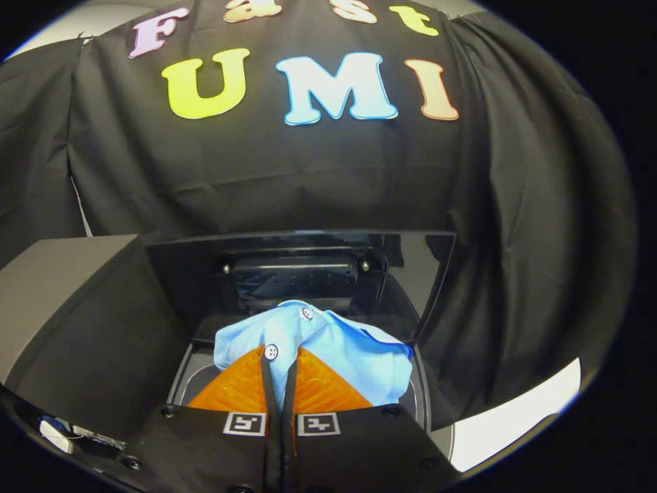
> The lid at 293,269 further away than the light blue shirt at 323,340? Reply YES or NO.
YES
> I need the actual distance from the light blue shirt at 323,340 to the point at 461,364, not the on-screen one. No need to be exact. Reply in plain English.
~105 cm
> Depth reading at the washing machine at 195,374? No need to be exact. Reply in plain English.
Somewhere near 30 cm.
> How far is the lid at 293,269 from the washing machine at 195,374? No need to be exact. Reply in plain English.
About 27 cm.
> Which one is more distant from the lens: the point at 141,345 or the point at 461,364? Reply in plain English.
The more distant is the point at 461,364.
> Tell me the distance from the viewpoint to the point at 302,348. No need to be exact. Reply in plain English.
Around 13 cm.
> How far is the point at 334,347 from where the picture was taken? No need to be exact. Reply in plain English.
14 cm from the camera.
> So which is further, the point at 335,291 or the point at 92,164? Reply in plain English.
The point at 92,164, I'd say.
